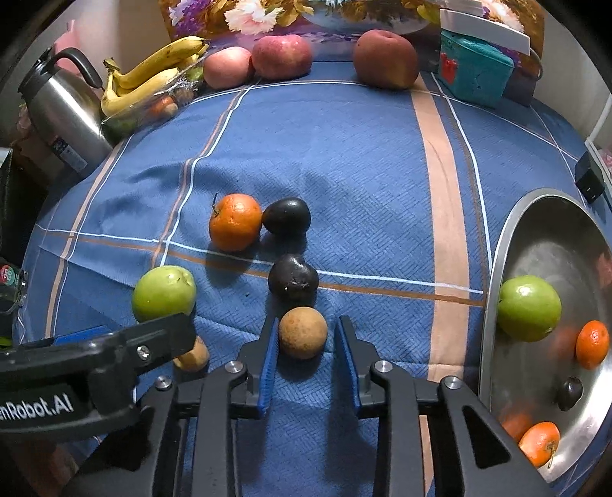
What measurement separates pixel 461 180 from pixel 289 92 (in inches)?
7.99

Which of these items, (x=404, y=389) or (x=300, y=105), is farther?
(x=300, y=105)

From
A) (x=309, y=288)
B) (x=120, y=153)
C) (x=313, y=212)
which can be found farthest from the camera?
(x=120, y=153)

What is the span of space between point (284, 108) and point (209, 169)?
0.332 feet

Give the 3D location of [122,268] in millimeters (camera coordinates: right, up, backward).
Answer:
(-167, -5, -168)

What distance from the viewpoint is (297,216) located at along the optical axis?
133 millimetres

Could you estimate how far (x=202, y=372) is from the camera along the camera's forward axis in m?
0.13

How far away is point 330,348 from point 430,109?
241mm

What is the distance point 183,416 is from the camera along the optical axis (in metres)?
0.06

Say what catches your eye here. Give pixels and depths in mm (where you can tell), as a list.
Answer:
- round tan fruit [301, 332]: 112 mm
- metal bowl [554, 244]
- black adapter [589, 176]
- teal box [474, 75]
- steel kettle [64, 111]

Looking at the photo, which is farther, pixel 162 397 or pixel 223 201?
pixel 223 201

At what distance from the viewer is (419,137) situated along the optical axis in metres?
0.16

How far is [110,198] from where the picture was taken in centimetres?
20.9

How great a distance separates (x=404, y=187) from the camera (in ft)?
0.48

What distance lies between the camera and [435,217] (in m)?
0.14

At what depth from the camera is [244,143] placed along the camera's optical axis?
0.19m

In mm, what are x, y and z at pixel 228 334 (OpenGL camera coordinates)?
(-48, -45, -136)

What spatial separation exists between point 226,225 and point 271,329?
65 mm
